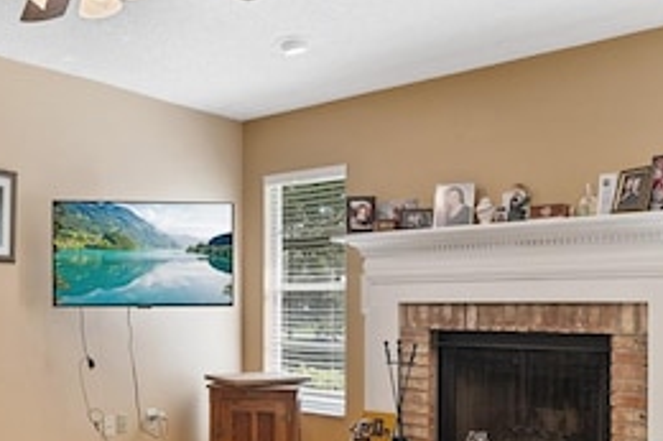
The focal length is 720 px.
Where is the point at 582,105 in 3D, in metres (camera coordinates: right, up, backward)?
(1.20, 0.55, -4.11)

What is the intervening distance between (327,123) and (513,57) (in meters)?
1.20

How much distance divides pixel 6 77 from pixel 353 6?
183 centimetres

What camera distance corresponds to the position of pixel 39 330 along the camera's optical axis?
3.72 m

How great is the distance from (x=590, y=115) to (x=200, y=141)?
231cm

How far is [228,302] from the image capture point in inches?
166

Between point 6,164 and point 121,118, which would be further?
point 121,118

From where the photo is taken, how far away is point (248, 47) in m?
3.81

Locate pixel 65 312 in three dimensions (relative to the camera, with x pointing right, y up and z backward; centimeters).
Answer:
(-152, -52, -388)

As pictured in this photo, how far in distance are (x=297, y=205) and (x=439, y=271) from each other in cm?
120

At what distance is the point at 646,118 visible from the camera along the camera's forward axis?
395 centimetres

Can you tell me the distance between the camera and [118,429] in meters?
4.11

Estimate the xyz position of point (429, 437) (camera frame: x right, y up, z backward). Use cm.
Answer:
(54, -126, -428)

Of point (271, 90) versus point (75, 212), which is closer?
point (75, 212)

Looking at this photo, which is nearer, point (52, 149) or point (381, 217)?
point (52, 149)

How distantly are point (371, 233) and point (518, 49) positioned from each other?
1220 mm

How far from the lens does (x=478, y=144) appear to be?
4381 mm

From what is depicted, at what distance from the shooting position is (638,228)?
3.82 meters

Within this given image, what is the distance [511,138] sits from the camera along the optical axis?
4284mm

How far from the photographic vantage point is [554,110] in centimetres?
418

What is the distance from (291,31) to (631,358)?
229 cm
